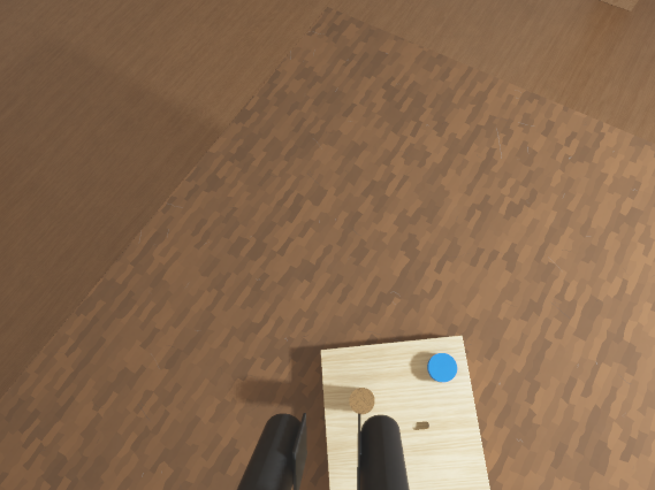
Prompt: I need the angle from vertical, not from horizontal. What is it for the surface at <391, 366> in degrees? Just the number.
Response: 90

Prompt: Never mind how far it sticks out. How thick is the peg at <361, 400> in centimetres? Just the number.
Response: 3

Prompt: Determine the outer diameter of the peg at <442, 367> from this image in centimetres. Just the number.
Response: 3

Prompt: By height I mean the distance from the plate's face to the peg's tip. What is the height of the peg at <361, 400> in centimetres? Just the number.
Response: 5

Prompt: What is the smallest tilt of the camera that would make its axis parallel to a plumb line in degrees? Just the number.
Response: 23

